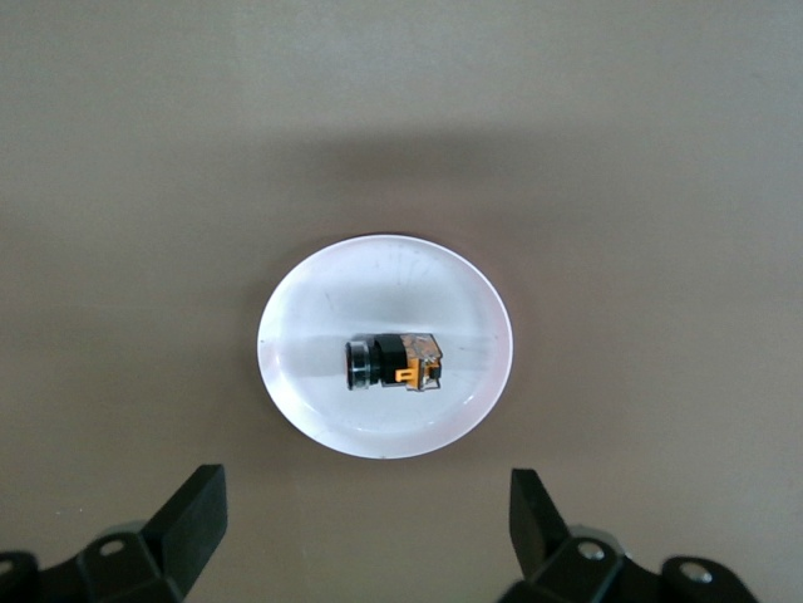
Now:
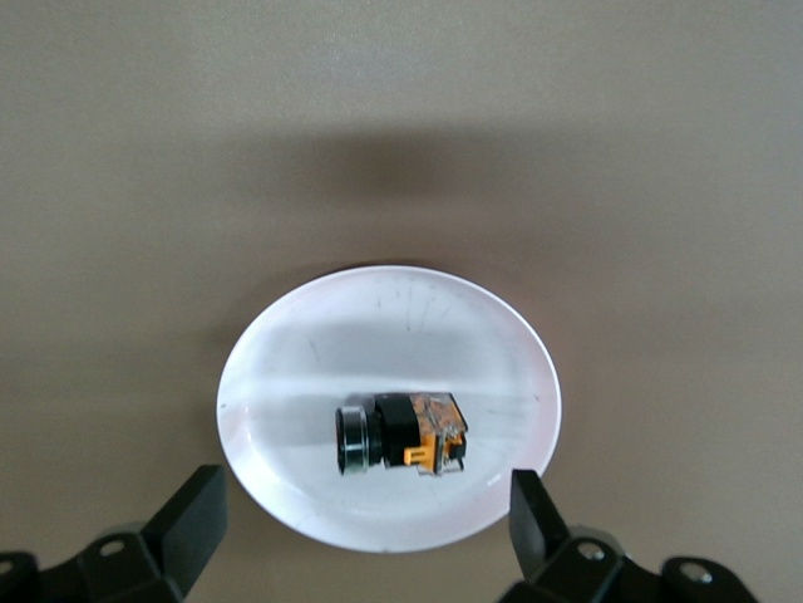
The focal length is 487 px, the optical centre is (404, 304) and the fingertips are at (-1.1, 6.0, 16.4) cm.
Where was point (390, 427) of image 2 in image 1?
[385, 353]
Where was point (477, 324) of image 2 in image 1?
[450, 281]
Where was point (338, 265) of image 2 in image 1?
[346, 235]
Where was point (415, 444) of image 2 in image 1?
[404, 366]
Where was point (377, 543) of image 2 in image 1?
[376, 452]
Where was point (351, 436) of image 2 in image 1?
[357, 362]
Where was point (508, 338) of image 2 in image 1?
[474, 292]
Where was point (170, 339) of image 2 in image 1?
[221, 294]
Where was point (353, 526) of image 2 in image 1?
[358, 439]
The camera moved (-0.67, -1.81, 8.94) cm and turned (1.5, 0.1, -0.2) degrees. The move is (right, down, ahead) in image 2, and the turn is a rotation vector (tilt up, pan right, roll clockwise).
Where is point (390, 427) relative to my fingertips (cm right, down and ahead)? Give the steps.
In image 1: (385, 353)
Lens distortion: small
Corrected for the turn = (385, 353) rotated by (-1.5, -0.1, 0.2) degrees = (384, 366)
Shift in y = 366 − 427 = -61 px
Pixels from centre = 366 − 304 = 62 px
Depth = (focal length × move down − pixels from centre × move ahead) ÷ shift = (487 × (-1.81) − 62 × 8.94) ÷ (-61) = (-881.47 − 554.28) ÷ (-61) = -1435.75 ÷ (-61) = 23.5 cm
Right of the camera = (x − centre x) × depth ÷ focal length = (390 − 404) × 23.5 ÷ 487 = -0.7 cm
Down from the camera = (y − centre y) × depth ÷ focal length = (427 − 304) × 23.5 ÷ 487 = 5.9 cm
Offset = (right, down, depth) − fingertips = (-0.7, 5.9, 23.5) − (-1.1, 6.0, 16.4) = (0.4, -0.1, 7.1) cm
Between the fingers? no
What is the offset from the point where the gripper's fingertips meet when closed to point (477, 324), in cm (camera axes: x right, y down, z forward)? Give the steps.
In image 1: (450, 281)
Lens distortion: small
Corrected for the turn = (450, 281) rotated by (-1.5, -0.1, 0.2) degrees = (449, 294)
Shift in y = 294 − 324 = -30 px
Pixels from centre = 294 − 304 = -10 px
Depth = (focal length × move down − pixels from centre × move ahead) ÷ shift = (487 × (-1.81) − (-10) × 8.94) ÷ (-30) = (-881.47 − (-89.4)) ÷ (-30) = -792.07 ÷ (-30) = 26.4 cm
Right of the camera = (x − centre x) × depth ÷ focal length = (477 − 404) × 26.4 ÷ 487 = 4.0 cm
Down from the camera = (y − centre y) × depth ÷ focal length = (324 − 304) × 26.4 ÷ 487 = 1.1 cm
Offset = (right, down, depth) − fingertips = (4.0, 1.1, 26.4) − (-1.1, 6.0, 16.4) = (5.1, -4.9, 10.0) cm
Between the fingers? no
